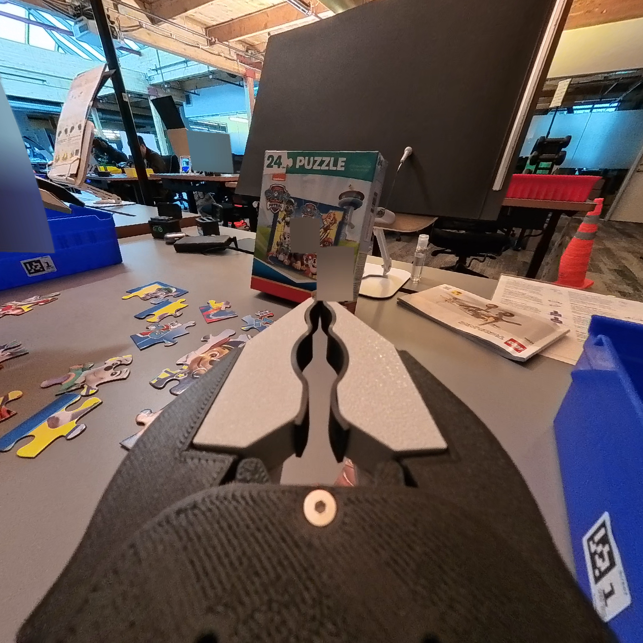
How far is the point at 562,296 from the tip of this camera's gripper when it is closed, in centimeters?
54.4

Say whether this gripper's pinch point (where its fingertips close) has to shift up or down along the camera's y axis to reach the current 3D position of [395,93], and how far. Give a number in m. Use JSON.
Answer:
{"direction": "up", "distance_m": 0.303}

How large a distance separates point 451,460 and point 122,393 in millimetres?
306

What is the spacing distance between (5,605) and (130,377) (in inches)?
6.91

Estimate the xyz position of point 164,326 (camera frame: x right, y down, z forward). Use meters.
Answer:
(-0.215, 0.007, 0.371)

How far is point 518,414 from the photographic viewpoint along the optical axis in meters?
0.250

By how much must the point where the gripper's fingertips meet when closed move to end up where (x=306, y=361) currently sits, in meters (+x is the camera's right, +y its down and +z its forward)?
(-0.006, 0.030, -0.045)

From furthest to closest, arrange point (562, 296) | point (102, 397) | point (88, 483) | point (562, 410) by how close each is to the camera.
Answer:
point (562, 296) → point (102, 397) → point (562, 410) → point (88, 483)

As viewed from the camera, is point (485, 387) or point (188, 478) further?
point (485, 387)

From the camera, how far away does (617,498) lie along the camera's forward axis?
12.9 centimetres

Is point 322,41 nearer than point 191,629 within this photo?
No

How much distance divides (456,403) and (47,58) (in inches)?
314.33

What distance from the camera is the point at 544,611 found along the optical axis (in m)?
0.039

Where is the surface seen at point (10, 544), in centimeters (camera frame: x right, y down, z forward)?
(-18.4, 13.1, 15.9)

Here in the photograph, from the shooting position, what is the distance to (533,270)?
1.635m

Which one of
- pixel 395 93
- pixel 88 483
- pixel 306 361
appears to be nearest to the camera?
pixel 306 361

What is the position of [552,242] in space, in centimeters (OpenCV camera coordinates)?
(165.8, -56.9, 193.8)

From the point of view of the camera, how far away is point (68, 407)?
0.248 metres

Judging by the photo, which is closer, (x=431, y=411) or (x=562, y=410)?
(x=431, y=411)

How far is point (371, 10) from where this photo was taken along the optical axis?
392mm

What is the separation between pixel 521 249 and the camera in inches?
132.22

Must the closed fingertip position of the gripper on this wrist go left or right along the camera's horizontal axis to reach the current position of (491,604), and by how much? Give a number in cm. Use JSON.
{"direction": "right", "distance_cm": 2.5}

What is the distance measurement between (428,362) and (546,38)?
1.227ft

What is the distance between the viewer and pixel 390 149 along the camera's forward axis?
1.252 feet

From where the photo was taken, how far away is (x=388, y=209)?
387mm

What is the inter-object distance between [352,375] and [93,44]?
7.541 m

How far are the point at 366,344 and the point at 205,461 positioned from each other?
61 millimetres
